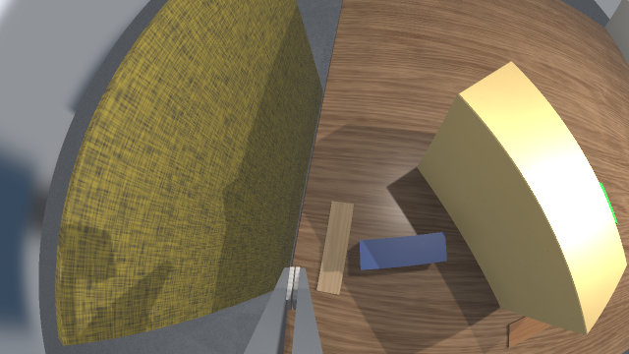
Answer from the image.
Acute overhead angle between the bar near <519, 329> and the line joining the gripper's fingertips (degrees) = 7
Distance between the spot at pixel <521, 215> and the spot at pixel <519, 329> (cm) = 20.5
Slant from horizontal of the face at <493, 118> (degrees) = 0
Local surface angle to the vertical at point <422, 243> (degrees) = 90
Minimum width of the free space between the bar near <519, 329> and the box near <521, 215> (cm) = 3.0
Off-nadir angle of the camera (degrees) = 21
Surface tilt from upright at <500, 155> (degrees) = 1
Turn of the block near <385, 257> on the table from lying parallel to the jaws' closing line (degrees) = 1
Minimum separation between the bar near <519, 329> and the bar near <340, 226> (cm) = 22.5
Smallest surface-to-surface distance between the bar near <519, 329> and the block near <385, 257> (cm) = 14.6
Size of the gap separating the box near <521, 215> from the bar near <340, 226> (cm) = 8.8
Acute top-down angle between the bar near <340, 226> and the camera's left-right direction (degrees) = 80
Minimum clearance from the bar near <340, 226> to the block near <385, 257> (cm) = 1.2
